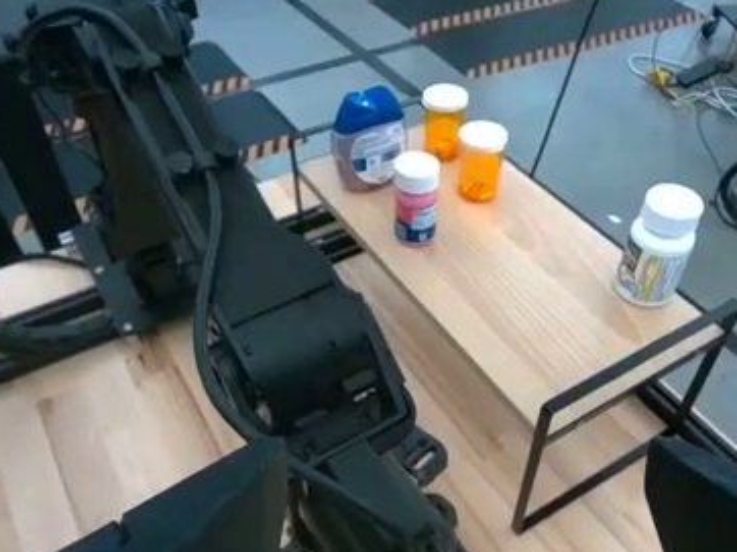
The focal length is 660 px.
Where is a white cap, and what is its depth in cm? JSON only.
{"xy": [442, 96], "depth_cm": 67.2}
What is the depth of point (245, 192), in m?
0.325
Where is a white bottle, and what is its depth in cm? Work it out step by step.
Position in the image: (664, 231)
Opposite edges: (640, 303), (679, 185)
Apparent size = √((679 - 640)² + (303 - 185)²) = 124 px
Real size ≈ 9.9 cm
Depth = focal length · real size / apparent size = 660 · 9.9 / 124 = 52.7 cm
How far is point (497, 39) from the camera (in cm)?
308.9
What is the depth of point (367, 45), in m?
3.009
